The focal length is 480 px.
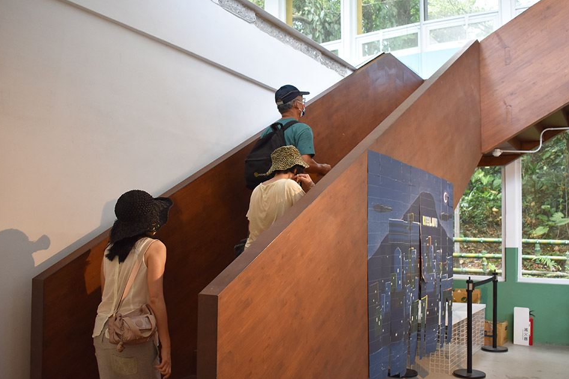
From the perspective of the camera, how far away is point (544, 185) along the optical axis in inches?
286

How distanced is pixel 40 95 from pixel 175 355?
1.67 m

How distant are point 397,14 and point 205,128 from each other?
4.41m

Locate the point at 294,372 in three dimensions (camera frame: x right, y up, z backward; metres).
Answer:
(0.04, -0.77, -2.01)

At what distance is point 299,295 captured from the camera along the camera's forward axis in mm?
2064

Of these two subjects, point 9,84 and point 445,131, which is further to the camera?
point 445,131

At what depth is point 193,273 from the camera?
2.98m

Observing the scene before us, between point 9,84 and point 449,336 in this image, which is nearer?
point 9,84

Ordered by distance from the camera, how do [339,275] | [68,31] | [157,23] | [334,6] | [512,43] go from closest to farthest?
[339,275], [68,31], [157,23], [512,43], [334,6]

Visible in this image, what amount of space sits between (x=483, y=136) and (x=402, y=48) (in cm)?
238

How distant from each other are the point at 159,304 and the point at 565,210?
6991mm

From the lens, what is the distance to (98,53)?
3.01m

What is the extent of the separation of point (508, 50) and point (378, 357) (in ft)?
12.0

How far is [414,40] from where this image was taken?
696cm

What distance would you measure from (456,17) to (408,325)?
5.73m

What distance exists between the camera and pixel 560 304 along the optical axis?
6.70 m

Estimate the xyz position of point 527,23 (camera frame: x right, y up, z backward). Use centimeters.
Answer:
(244, 167, -480)

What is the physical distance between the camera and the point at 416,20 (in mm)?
7026

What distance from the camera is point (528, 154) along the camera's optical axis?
282 inches

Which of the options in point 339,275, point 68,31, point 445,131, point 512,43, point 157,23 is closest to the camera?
point 339,275

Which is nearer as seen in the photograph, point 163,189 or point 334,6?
point 163,189

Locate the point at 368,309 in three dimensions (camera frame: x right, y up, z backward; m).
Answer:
(0.46, -0.66, -2.64)

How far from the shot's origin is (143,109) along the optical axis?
10.7ft
